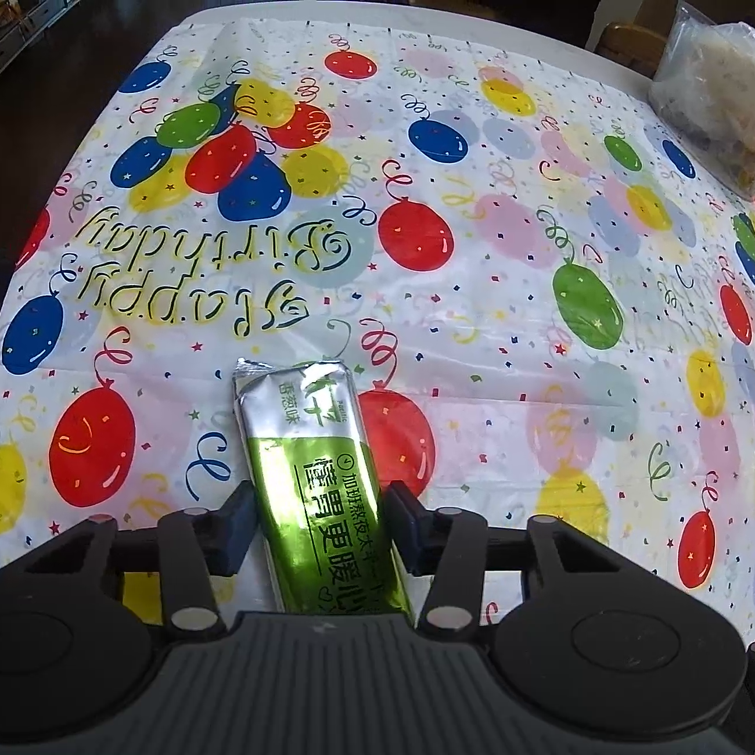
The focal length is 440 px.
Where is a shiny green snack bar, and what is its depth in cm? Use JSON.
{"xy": [322, 482], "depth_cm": 14.3}
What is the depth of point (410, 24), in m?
0.31
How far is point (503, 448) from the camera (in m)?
0.18
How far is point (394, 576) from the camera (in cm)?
13.7
